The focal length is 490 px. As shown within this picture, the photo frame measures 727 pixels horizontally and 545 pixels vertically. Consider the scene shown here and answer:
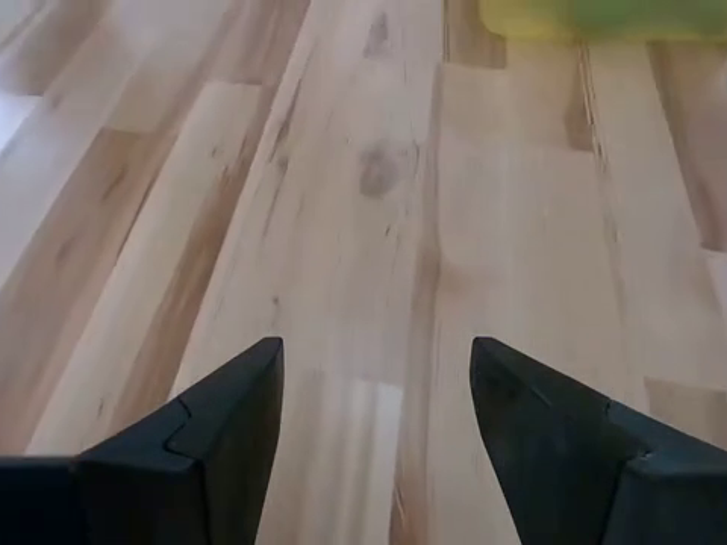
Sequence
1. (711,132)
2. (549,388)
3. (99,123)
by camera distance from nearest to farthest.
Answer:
(549,388), (99,123), (711,132)

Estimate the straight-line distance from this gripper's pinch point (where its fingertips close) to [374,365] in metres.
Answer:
0.087

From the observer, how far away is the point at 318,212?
0.771ft

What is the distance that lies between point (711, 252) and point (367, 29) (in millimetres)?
234

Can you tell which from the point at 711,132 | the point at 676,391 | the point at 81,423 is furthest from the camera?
the point at 711,132

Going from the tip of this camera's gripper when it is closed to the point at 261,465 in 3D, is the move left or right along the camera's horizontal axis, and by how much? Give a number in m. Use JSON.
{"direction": "left", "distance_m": 0.022}

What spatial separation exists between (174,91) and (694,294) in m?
0.284

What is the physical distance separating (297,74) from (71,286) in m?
0.173

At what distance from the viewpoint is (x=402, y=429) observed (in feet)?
0.598

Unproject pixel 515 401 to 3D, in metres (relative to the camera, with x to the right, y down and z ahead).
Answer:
(0.026, 0.023, 0.086)

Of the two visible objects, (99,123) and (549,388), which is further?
(99,123)

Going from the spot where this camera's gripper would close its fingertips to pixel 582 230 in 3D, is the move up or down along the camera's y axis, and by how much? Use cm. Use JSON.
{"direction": "up", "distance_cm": 4.0}

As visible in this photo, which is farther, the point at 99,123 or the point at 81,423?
the point at 99,123

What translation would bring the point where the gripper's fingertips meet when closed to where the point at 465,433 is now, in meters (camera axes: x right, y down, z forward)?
(0.033, 0.040, 0.073)

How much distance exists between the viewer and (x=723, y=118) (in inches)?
11.38

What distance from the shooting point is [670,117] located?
28.8 cm

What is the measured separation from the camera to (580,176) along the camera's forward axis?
25.8cm

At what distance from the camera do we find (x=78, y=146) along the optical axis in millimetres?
249

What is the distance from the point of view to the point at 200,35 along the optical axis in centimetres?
30.7

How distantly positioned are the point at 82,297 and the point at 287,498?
0.397ft

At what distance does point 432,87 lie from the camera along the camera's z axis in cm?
29.1

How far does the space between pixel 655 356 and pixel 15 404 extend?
0.252 m

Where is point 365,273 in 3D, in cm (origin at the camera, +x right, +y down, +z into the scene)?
(0.1, 0.0, 21.8)

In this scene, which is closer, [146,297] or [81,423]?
[81,423]

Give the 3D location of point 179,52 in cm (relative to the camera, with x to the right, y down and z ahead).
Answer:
(-11.4, -13.6, 29.7)

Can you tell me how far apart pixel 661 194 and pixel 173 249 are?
0.241m

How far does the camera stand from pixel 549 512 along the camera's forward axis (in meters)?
0.078
